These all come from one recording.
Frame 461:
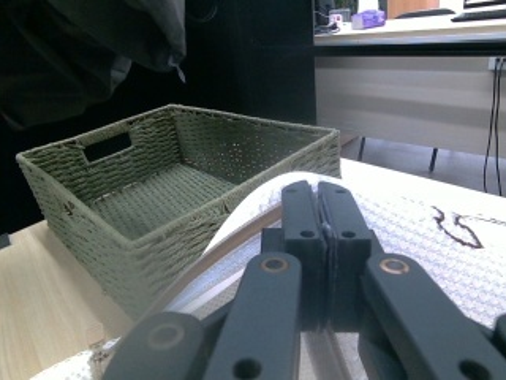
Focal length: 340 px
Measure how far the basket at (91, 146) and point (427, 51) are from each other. 94.1 cm.
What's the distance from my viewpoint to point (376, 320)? 6.8 cm.
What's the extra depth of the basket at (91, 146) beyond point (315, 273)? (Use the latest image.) 52.1 cm.
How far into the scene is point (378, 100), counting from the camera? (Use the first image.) 157.4 cm.
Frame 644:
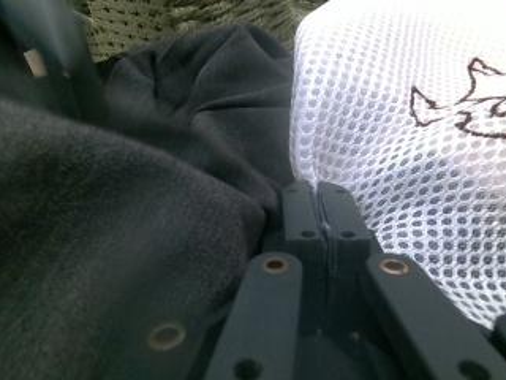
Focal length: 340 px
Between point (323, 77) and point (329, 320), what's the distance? 8.1 cm.
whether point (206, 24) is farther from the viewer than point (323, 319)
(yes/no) Yes.
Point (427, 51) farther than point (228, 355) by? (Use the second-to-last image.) 92.8 cm.
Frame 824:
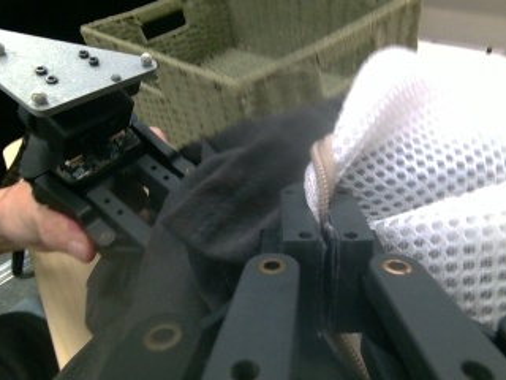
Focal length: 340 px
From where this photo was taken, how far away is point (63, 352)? 25.8 cm.
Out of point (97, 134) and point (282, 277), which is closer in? Point (282, 277).
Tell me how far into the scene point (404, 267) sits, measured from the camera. 6.8 cm.
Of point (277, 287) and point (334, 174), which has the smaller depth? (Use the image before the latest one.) Point (277, 287).
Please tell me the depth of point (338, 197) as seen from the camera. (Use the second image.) 9.3 cm.
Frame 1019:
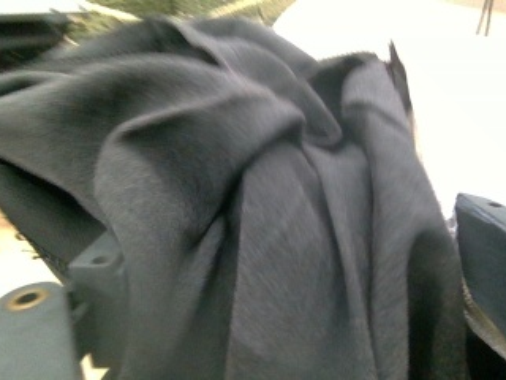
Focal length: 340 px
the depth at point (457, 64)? 38.0 cm.
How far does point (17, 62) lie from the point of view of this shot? 21.1 cm.
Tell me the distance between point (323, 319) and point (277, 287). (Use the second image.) 2.9 cm.
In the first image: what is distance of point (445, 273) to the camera 13.4 cm.
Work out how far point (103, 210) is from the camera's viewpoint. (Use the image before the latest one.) 19.5 cm.
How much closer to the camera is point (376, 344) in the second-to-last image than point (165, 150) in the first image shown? 59.9 cm.
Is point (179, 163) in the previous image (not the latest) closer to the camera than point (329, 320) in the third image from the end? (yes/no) No.
